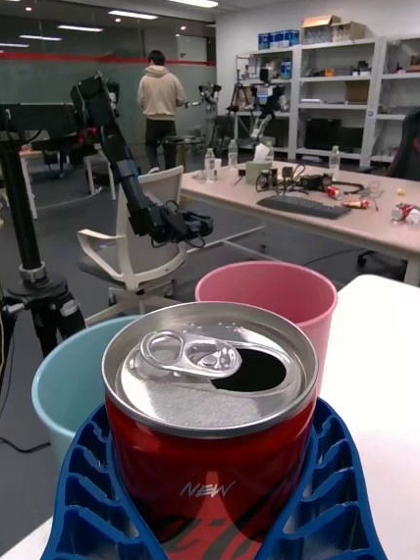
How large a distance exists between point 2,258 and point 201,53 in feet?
20.20

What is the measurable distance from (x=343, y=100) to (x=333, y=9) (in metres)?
1.50

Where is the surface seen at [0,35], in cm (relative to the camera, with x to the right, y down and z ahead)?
(-325.8, -380.3, 593.0)

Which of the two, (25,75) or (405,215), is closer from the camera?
(405,215)

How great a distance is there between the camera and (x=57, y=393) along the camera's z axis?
0.35 meters

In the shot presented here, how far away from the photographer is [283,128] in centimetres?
734.3

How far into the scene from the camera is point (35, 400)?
30.2cm

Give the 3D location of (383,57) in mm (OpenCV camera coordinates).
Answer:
(2695, -3470, 5850)

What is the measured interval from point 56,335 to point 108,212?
4.14 m

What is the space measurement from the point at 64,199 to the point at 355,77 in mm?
4974

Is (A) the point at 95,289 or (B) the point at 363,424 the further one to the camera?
(A) the point at 95,289

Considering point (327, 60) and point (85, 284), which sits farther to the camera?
point (327, 60)

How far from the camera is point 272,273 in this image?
1.699 ft

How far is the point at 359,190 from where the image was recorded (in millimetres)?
2104

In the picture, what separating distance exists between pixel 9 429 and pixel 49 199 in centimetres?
397.5

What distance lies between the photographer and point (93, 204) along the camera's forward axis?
506.4cm

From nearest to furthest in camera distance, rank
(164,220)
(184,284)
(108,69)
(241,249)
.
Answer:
(164,220) → (184,284) → (241,249) → (108,69)

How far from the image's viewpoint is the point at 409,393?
1.952 ft

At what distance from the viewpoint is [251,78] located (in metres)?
7.34

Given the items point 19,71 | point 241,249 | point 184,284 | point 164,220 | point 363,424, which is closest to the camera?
point 363,424

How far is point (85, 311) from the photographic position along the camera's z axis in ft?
8.31

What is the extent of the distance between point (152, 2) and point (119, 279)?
6.88 meters

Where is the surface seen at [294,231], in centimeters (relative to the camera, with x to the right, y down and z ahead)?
(84.2, -47.9, 380.7)
